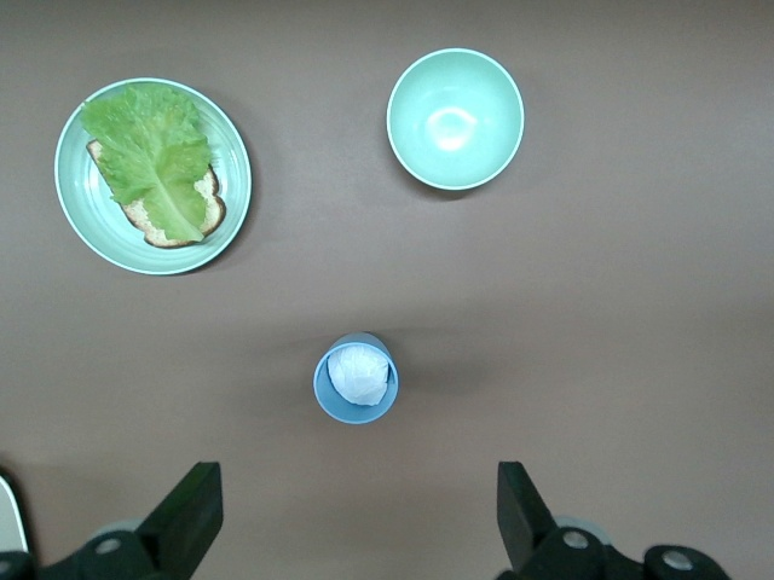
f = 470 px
wrist-cam fingertip alignment to the pale green bowl at <455, 109> - Right: 7.8 cm and up: 23.0 cm
finger-to-grey-blue cup gap - 30.6 cm
the pale green bowl at <455, 109> forward offset from fingertips along the tool axis - 35.6 cm
